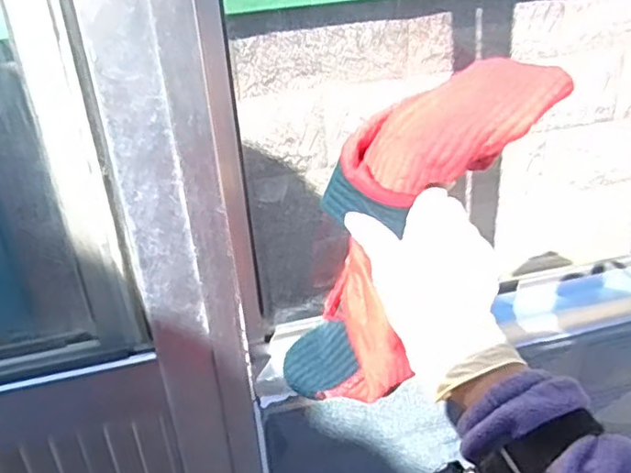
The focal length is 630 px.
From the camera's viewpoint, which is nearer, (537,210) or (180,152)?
(180,152)

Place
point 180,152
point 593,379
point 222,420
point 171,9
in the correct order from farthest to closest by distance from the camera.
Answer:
point 593,379
point 222,420
point 180,152
point 171,9

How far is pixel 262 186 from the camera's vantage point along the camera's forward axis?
47.3 centimetres

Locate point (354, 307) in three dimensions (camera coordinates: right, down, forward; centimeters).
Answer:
(2.9, 5.4, 47.7)

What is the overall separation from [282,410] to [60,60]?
315 mm

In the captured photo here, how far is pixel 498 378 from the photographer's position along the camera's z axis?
367 millimetres

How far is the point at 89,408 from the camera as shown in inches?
19.72

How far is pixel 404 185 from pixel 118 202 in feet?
0.634

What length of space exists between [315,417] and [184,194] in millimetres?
226

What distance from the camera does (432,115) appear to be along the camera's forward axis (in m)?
0.424

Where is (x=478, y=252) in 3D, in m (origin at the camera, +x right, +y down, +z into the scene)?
(0.112, 0.011, 0.432)

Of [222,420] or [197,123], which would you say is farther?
[222,420]

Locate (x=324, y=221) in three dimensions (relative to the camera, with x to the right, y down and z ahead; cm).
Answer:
(0.7, -1.2, 51.2)

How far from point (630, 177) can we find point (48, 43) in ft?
5.574

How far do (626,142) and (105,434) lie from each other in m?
1.604

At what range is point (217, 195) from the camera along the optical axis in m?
0.429

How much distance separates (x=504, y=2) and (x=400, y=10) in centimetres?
24.0

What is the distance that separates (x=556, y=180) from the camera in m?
1.681

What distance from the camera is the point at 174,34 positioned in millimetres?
375

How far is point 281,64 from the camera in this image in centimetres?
134.4

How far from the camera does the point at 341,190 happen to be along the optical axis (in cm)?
46.5

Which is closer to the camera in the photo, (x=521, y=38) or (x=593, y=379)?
(x=593, y=379)

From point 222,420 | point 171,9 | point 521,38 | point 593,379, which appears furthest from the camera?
point 521,38
